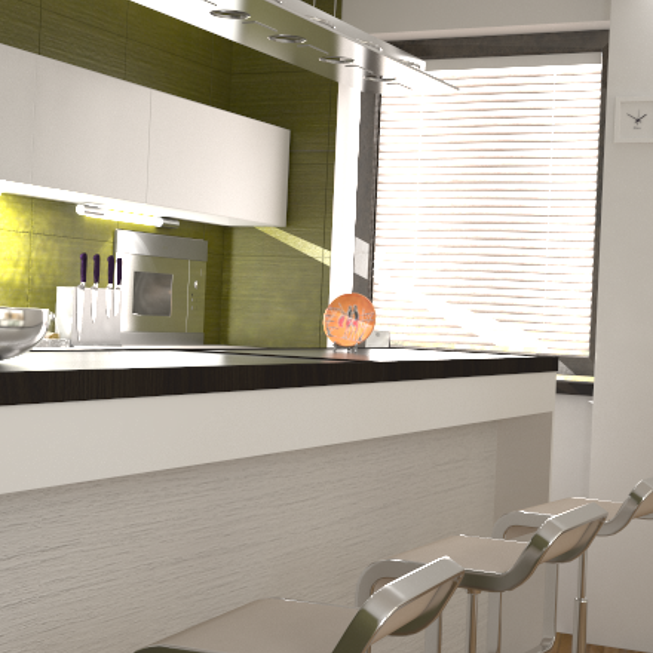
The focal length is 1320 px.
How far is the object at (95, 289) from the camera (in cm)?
495.4
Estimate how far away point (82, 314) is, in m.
4.943
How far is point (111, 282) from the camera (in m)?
5.027
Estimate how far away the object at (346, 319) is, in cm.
430.6
